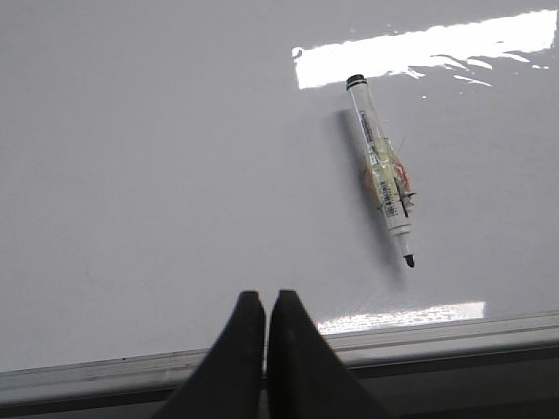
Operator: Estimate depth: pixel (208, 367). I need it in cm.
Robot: 8.1cm.
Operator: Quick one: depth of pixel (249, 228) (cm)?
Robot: 34.0cm.
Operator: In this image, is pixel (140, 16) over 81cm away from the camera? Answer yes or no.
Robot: No.
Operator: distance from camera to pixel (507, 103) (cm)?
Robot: 36.8cm.
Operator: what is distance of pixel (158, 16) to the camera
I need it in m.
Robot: 0.388m.
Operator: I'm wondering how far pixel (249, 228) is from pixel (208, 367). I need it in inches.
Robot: 10.2in.
